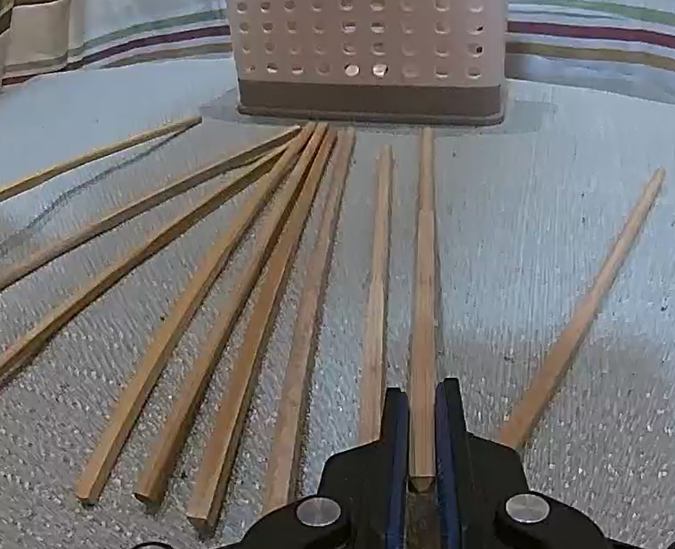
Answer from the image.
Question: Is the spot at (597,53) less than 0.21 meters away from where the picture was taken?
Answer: No.

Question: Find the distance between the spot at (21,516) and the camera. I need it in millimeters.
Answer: ~138 millimeters.

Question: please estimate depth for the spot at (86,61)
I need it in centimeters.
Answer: ~68 centimeters.

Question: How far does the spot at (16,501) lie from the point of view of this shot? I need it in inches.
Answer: ~6 inches.

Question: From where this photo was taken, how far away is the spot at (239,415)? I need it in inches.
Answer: ~6 inches.

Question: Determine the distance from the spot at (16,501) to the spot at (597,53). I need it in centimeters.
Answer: ~52 centimeters.

